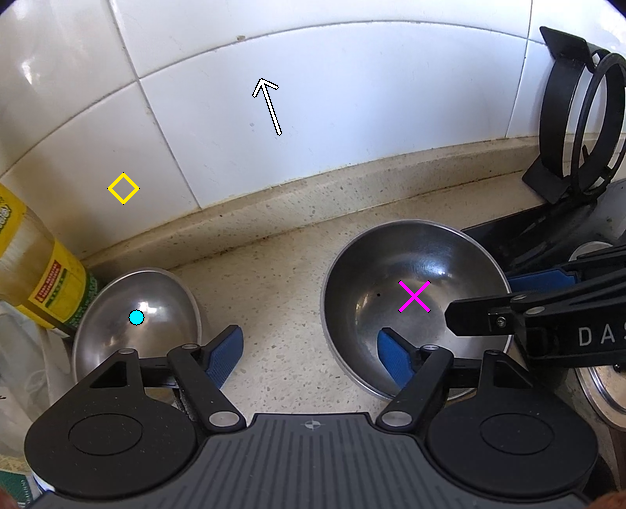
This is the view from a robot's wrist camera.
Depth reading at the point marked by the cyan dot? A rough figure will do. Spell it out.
one hundred eighty-six millimetres
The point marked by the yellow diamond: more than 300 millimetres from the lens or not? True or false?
false
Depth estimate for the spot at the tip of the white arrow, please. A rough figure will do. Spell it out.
one hundred sixty-two millimetres
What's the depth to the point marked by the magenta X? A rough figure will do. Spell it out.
one hundred eighty-three millimetres
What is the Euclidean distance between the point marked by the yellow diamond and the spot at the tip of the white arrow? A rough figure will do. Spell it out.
one hundred thirty-two millimetres
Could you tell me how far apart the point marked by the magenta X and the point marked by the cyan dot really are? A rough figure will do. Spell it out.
one hundred ninety-eight millimetres
